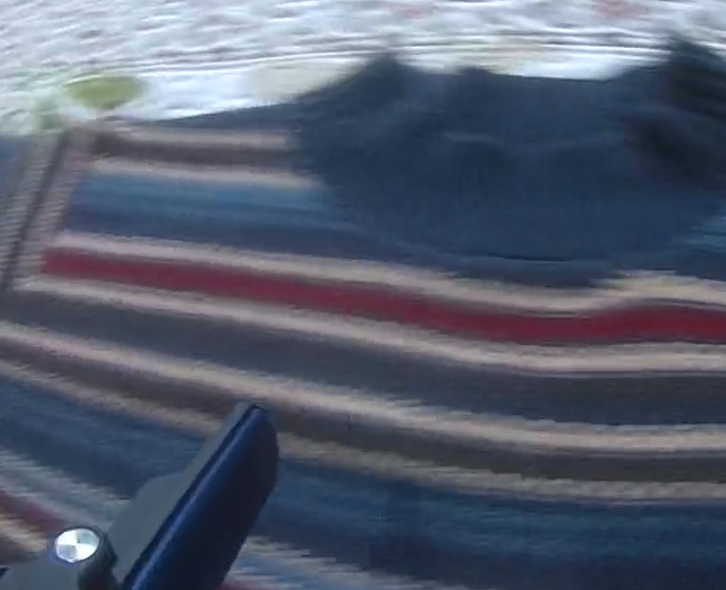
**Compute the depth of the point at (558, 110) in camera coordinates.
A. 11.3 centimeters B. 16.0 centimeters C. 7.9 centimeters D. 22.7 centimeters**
D. 22.7 centimeters

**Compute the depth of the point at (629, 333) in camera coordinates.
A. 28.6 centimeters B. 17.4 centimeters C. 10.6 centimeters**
B. 17.4 centimeters

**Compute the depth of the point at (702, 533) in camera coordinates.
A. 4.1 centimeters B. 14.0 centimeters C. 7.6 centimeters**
B. 14.0 centimeters

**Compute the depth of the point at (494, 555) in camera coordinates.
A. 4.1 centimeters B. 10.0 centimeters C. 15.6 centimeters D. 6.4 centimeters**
C. 15.6 centimeters

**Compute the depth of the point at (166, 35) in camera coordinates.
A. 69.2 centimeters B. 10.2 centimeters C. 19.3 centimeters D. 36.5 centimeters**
D. 36.5 centimeters

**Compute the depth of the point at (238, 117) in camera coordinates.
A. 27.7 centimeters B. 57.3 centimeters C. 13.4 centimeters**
A. 27.7 centimeters

